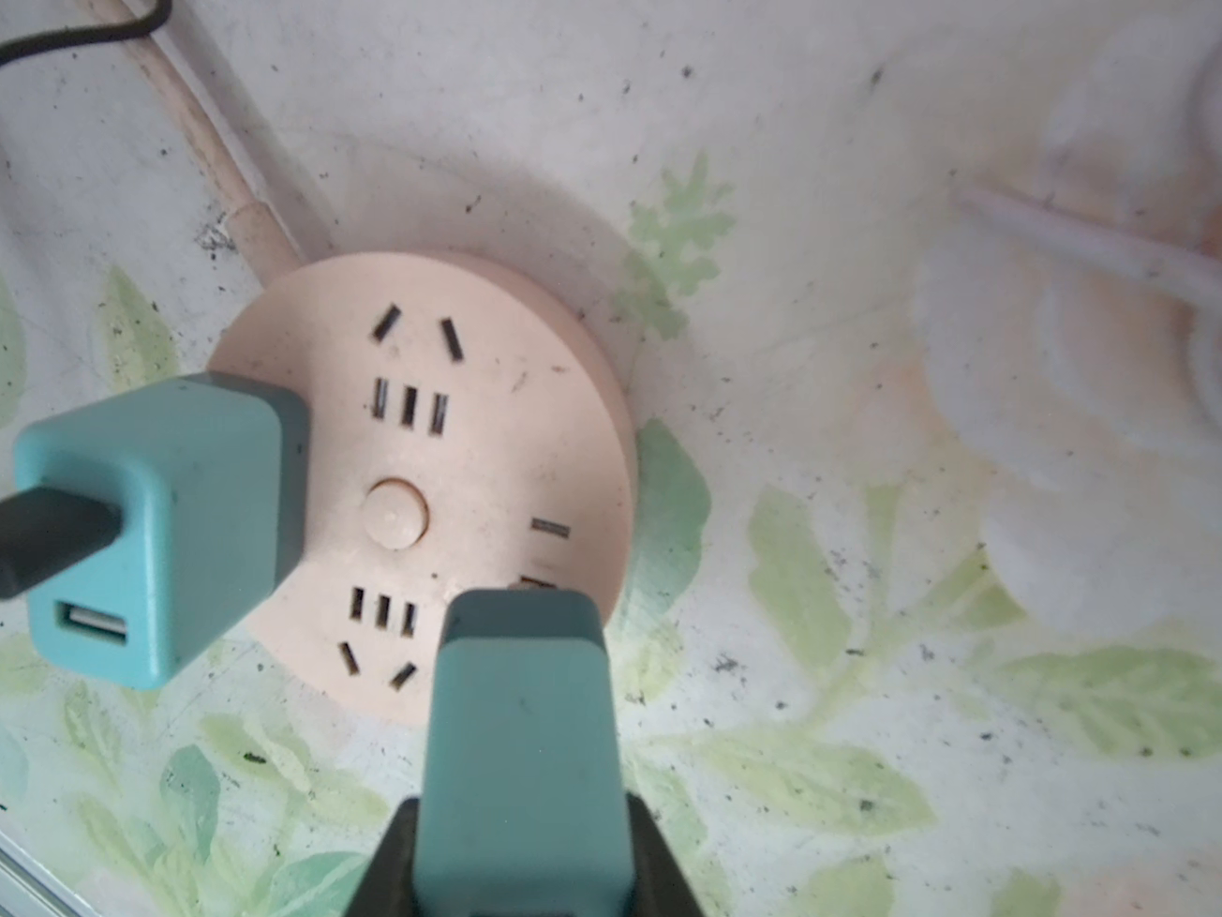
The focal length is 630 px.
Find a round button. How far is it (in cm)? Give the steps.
Position in the image: (393, 503)
Edge pixels: (394, 479), (394, 549)
Apparent size = 549 − 479 = 70 px
True size ≈ 1.5 cm
Distance = focal length × true size / apparent size = 630 × 1.5 / 70 = 13.5 cm
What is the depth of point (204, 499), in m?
0.102
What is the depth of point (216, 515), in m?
0.106
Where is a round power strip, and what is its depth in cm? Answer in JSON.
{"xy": [455, 382], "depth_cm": 12.4}
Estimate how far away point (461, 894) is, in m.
0.071
